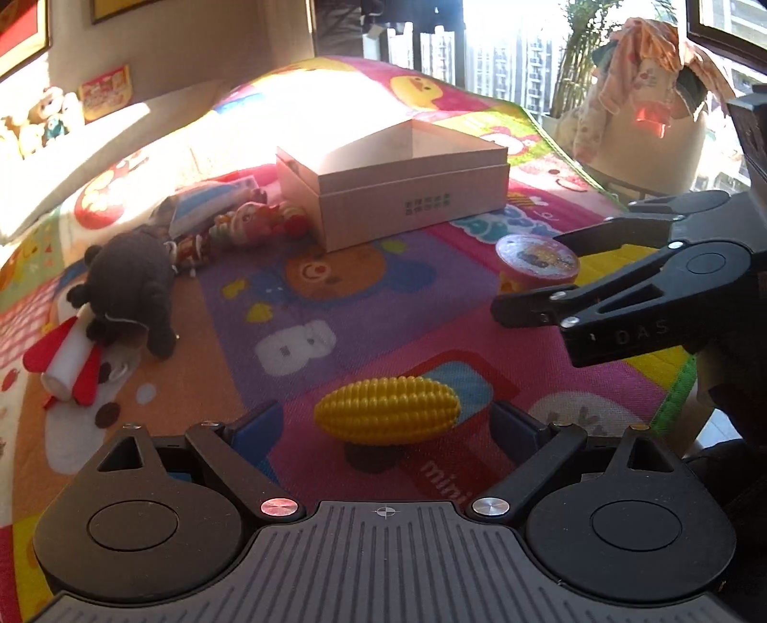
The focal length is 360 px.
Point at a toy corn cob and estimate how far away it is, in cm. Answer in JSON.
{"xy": [403, 409], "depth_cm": 13.6}
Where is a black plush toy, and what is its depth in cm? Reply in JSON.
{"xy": [126, 288], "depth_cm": 19.4}
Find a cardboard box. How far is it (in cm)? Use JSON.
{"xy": [413, 174], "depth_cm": 28.5}
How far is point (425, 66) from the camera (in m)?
2.86
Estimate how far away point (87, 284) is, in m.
0.19
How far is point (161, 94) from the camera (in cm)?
111.0
